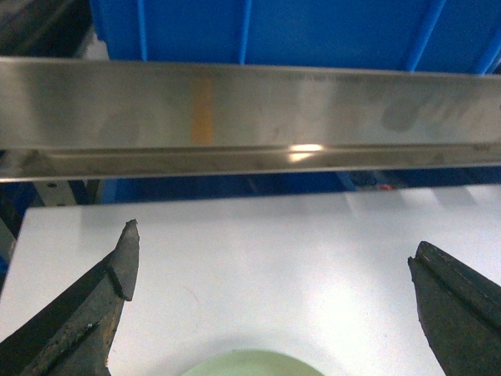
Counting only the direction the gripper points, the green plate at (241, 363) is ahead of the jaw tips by 0.076 meters.
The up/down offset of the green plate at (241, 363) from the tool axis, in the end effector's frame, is 0.184 meters down.
